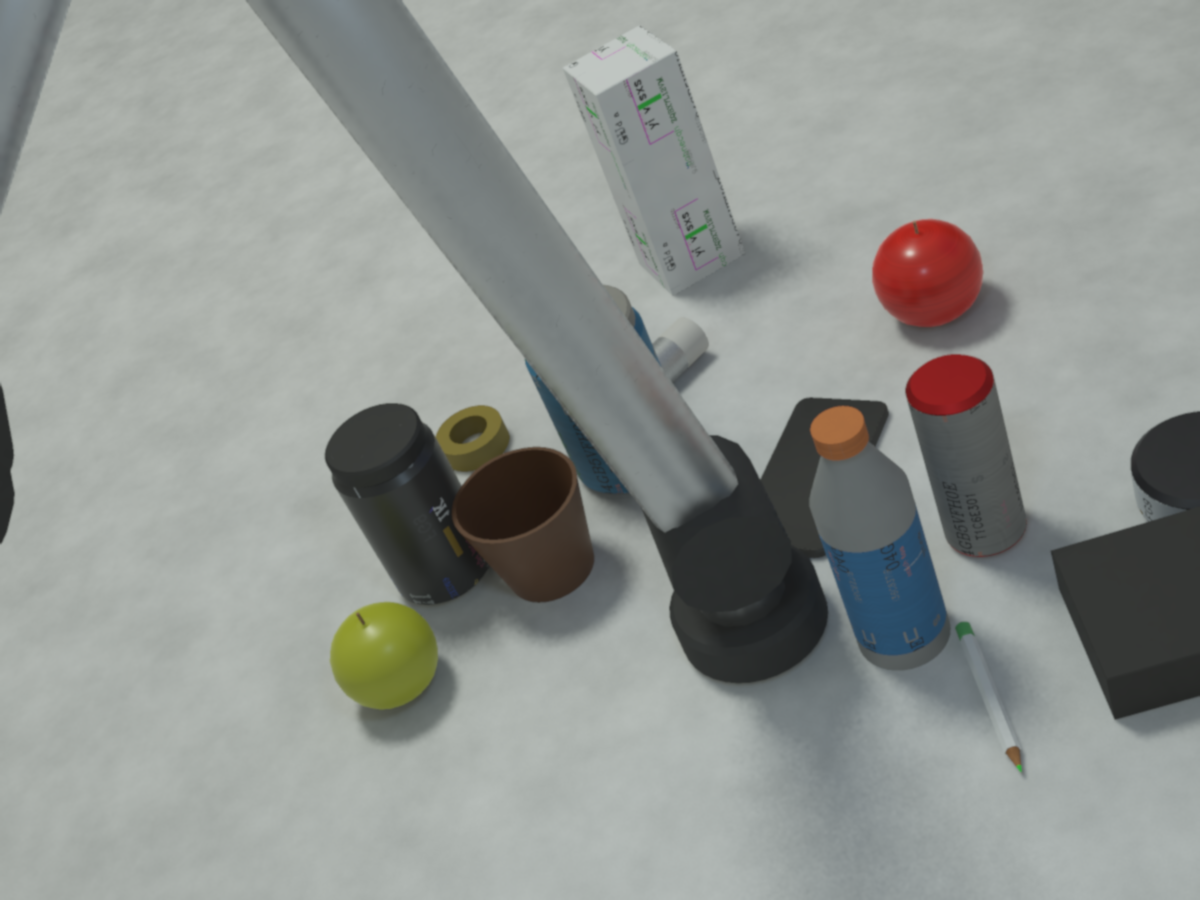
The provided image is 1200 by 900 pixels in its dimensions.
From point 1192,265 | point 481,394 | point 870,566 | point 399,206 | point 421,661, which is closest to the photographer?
point 870,566

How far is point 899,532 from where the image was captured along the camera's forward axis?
3.077 ft

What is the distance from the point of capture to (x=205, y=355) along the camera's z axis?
1.540 m

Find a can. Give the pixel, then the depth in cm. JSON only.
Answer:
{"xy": [967, 454], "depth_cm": 98.9}

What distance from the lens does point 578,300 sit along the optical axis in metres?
0.864

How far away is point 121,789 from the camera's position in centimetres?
115.8

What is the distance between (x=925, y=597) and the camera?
38.50 inches

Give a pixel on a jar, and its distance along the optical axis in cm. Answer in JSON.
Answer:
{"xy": [404, 501], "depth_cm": 111.7}

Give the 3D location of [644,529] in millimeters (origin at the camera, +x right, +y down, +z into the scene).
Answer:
(32, 57, 1175)

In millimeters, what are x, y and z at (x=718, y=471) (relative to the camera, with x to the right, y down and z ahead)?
(69, 13, 966)

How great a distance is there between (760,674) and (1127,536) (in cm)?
23.7

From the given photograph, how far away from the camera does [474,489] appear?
1.158 m

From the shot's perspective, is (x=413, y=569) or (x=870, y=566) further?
(x=413, y=569)

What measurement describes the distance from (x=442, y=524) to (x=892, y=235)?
0.392m

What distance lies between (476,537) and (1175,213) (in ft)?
1.890

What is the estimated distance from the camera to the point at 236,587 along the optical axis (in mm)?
1278

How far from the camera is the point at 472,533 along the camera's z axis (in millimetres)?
1144

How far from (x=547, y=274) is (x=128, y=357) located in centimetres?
85.1

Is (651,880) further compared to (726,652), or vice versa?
(726,652)
